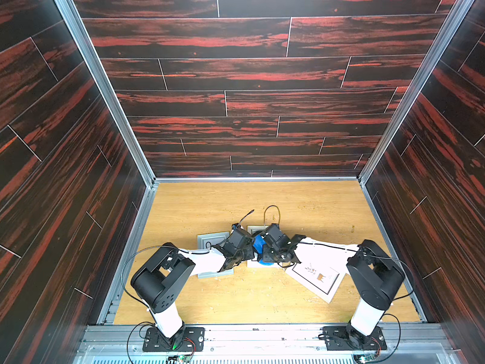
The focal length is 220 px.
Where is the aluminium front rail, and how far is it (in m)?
(221, 343), 0.748 m
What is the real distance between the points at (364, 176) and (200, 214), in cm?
90.6
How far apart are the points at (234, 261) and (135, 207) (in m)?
0.678
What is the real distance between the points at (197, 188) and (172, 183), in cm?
14.5
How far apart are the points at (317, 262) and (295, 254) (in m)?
0.072
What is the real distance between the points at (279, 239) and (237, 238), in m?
0.138
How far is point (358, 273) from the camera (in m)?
0.466
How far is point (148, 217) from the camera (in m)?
1.087
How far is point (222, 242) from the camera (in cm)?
76.1
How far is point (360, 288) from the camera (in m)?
0.489
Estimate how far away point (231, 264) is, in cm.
71.0
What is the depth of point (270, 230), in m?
0.728
